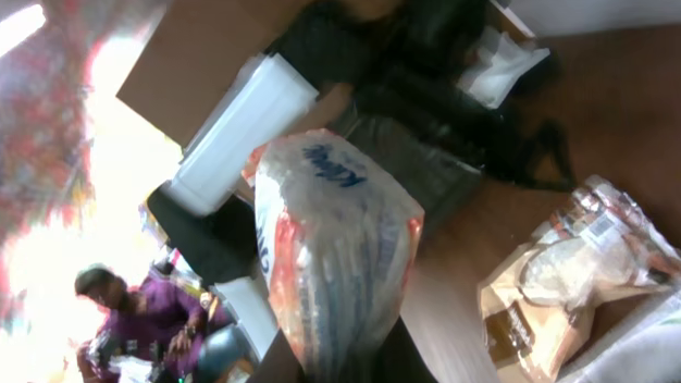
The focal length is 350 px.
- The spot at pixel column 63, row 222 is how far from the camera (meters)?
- Around 2.875 m.
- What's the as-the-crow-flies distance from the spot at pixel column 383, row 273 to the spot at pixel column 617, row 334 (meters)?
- Around 0.369 m.
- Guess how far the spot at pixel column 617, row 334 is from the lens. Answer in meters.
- Around 0.318 m.
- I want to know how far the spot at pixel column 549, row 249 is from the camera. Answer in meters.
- Around 0.444 m.
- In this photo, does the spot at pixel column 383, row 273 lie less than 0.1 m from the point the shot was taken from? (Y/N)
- Y.
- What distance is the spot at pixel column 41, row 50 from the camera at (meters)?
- Around 2.670 m.
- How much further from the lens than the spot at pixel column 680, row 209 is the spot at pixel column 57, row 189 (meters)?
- Around 2.474 m.
